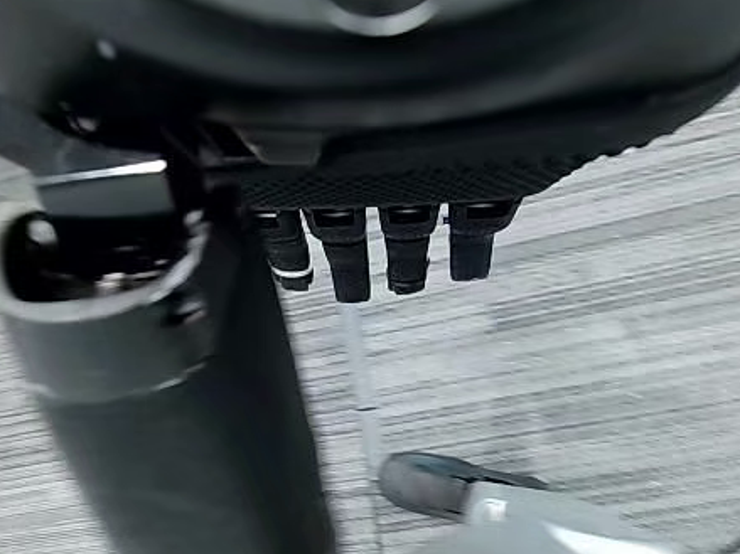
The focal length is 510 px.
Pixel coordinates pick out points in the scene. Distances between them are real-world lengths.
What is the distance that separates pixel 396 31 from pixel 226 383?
0.043 meters

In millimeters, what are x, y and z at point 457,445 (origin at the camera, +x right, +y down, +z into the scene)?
(97, 185, 544)

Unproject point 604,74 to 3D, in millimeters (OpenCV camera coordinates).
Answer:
(25, -21, 58)

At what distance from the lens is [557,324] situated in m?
0.556

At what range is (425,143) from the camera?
0.215ft

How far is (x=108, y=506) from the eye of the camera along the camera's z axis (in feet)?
0.214

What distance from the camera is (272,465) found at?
70mm

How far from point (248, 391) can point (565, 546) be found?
8.40 inches

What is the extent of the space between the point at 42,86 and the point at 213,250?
0.024m

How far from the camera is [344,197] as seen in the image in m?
0.078

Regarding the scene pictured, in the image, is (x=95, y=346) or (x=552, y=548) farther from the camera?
(x=552, y=548)

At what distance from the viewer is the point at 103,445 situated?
0.060 meters

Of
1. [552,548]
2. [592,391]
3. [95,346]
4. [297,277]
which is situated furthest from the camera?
[592,391]

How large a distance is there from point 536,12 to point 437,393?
0.532 metres

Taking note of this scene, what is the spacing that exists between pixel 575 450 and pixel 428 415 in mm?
156

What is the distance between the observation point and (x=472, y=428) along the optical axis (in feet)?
1.788

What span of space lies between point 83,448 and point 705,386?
609mm

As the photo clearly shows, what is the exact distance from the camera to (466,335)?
0.565 meters

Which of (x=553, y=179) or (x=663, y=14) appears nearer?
(x=663, y=14)

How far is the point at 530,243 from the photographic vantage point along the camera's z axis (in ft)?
1.891

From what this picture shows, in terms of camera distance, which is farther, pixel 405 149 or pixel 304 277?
pixel 304 277

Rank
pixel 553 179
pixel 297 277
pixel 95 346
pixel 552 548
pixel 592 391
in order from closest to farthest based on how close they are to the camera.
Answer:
1. pixel 95 346
2. pixel 553 179
3. pixel 297 277
4. pixel 552 548
5. pixel 592 391

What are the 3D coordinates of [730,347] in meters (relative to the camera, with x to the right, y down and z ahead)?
(0.369, 0.074, 0.531)
